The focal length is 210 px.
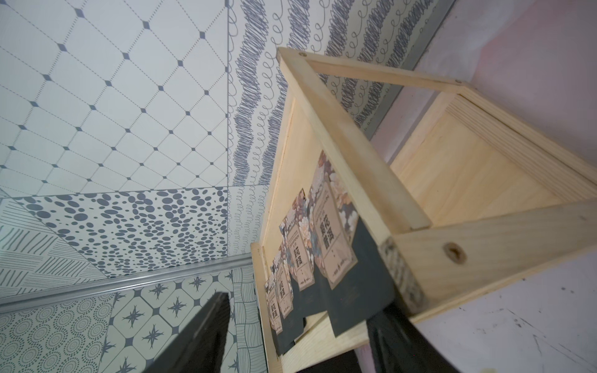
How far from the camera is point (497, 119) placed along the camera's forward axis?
0.666 ft

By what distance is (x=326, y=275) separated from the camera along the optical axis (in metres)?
0.135

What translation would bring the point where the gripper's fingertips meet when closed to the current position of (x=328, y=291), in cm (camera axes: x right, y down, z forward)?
(2.0, 1.3, 3.6)

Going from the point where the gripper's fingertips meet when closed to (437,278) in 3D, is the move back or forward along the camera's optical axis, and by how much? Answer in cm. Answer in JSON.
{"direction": "back", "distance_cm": 3.6}

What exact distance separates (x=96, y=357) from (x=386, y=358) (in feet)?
2.610

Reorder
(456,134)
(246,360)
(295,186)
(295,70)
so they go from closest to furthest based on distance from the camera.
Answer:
(295,70) → (295,186) → (456,134) → (246,360)

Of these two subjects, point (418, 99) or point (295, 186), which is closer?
point (295, 186)

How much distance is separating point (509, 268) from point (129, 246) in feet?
2.244

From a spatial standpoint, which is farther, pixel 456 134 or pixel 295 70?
pixel 456 134

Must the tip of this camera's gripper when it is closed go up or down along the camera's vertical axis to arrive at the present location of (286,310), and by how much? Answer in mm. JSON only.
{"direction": "down", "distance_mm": 82}

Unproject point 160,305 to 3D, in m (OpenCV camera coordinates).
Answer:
(-0.410, 0.348, 0.633)

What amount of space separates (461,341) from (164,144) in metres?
0.496

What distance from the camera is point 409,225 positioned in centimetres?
7.0

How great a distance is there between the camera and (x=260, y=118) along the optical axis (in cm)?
34.9

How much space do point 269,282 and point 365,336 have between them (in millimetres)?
227

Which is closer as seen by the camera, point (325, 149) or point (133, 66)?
point (325, 149)

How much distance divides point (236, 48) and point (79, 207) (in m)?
0.409

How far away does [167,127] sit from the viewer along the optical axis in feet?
1.045

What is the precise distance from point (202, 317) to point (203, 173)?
14.60 inches

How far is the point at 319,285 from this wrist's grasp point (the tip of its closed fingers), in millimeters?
61

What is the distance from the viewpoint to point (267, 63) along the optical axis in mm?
286

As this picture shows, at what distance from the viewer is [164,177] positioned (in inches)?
15.37

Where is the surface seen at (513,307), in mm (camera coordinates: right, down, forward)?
(226, 121, 216)

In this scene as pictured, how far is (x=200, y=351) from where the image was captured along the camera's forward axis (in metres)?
0.068

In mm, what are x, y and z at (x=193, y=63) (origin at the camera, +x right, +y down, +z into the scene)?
(-129, -140, 264)

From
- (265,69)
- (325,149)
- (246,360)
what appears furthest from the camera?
(246,360)

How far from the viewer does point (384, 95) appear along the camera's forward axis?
38.0 cm
